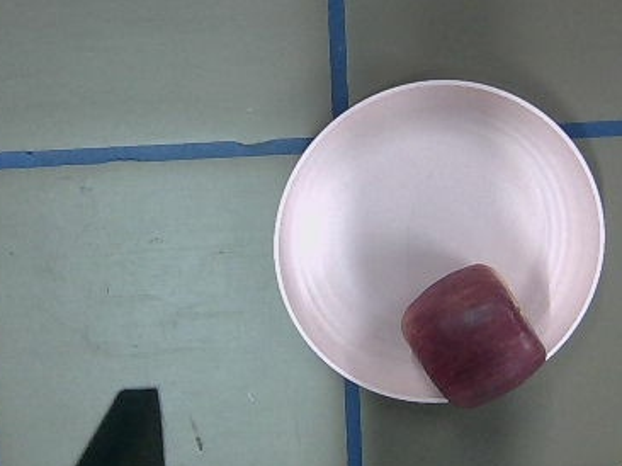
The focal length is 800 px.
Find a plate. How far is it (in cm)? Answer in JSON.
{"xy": [439, 177], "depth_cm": 48.4}
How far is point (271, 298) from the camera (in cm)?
50.1
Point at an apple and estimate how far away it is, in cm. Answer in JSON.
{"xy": [469, 334], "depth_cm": 43.0}
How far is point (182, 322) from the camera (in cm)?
50.2
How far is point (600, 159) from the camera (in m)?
0.489
